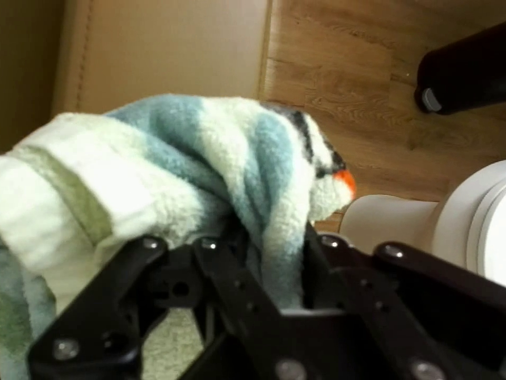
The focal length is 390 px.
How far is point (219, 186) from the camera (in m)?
0.148
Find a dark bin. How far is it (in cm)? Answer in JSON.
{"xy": [474, 66], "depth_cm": 101.3}
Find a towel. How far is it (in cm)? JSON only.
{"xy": [173, 126], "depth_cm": 14.7}
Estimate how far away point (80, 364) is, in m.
0.081
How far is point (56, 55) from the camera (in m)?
0.386
